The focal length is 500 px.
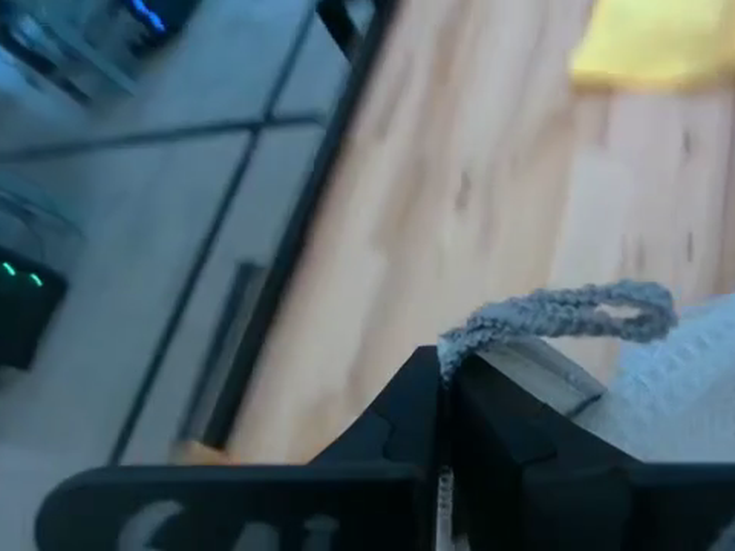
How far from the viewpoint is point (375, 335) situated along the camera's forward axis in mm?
382

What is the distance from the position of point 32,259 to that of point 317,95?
1694 millimetres

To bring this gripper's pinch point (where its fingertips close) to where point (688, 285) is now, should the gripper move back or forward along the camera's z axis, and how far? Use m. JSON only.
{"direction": "forward", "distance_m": 0.172}

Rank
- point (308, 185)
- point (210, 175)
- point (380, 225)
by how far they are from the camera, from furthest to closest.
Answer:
point (210, 175)
point (308, 185)
point (380, 225)

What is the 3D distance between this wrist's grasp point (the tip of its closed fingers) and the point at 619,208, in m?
0.27

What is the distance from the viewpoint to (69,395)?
6.791 feet

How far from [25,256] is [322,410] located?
2.50 metres

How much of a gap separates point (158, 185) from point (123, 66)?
1275mm

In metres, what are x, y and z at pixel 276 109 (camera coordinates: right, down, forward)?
(-0.393, -0.720, 2.175)

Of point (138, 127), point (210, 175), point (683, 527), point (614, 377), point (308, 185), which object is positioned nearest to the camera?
point (683, 527)

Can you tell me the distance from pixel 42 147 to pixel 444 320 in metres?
3.91

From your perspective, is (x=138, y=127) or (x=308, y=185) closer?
(x=308, y=185)

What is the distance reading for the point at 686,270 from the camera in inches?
11.20

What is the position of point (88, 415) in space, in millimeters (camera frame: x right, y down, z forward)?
(-1079, 542, 1953)

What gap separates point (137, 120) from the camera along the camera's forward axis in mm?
2864

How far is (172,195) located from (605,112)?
2.25 m

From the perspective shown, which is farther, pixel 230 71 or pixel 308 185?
pixel 230 71

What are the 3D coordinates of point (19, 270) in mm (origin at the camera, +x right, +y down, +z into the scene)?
(-1576, -24, 2308)

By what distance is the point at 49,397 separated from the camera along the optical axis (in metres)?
2.15

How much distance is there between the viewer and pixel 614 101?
35.9 centimetres

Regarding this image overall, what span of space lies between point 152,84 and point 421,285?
121.74 inches

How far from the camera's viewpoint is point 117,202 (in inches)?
101.46

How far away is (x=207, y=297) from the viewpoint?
186.8cm

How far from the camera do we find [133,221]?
2403 mm

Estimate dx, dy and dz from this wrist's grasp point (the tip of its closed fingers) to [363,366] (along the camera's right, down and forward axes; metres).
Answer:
(-0.018, 0.049, 0.266)

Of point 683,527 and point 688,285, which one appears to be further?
point 688,285

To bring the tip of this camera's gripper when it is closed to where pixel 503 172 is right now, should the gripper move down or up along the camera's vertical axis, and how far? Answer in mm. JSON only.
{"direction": "up", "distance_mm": 101}
